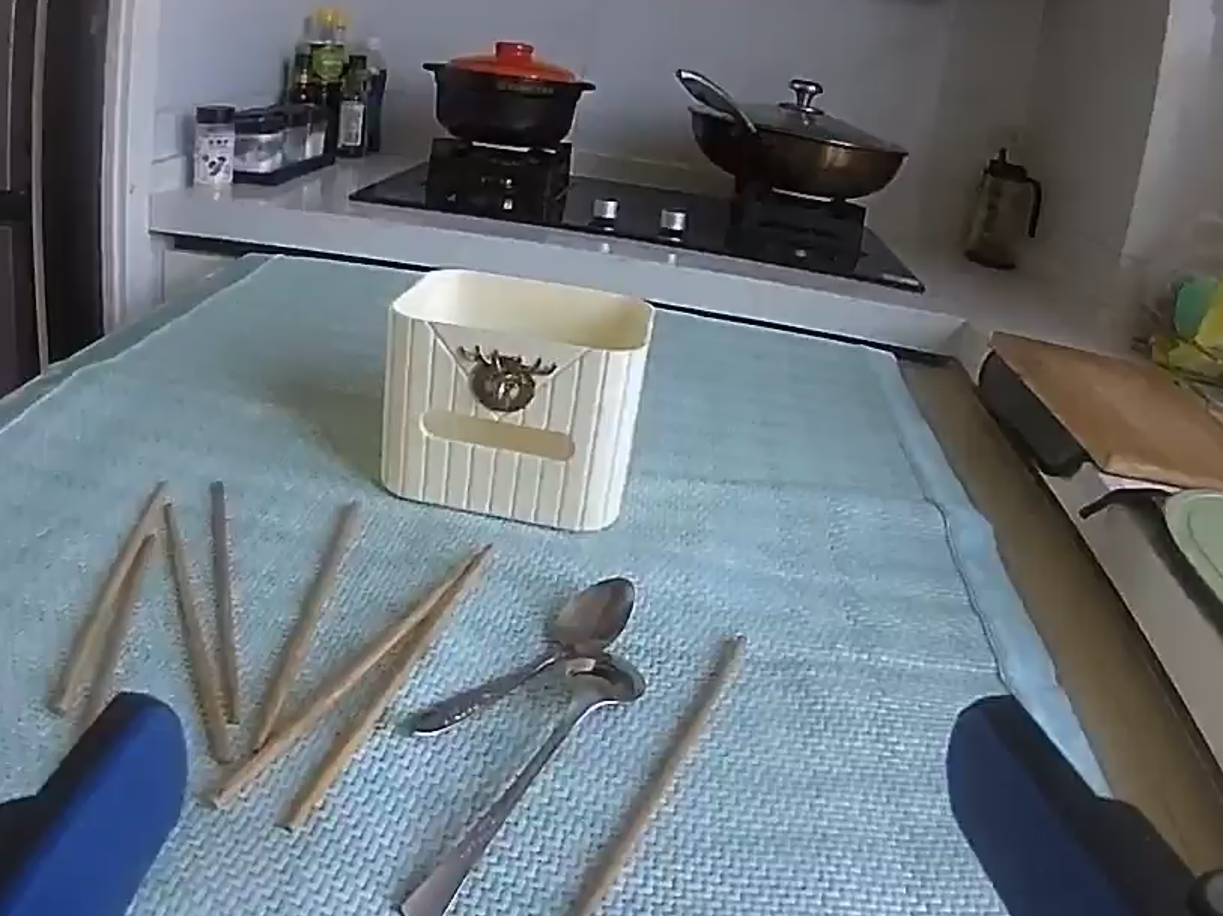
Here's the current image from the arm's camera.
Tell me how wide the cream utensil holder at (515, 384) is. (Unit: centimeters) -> 15.7cm.
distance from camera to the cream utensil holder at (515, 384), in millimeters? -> 561mm.
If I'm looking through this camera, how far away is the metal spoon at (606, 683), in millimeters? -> 454mm.
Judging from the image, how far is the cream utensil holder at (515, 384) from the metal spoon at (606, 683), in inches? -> 7.7in.
